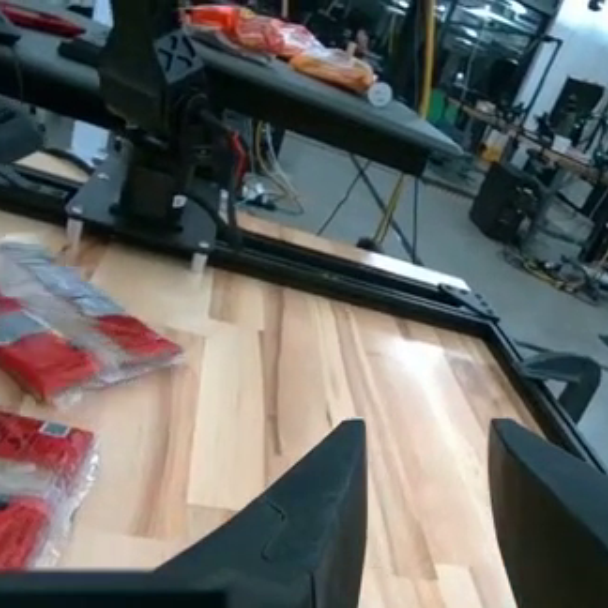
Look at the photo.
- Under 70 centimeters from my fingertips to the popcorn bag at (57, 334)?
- yes
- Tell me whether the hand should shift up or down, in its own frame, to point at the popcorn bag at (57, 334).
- down
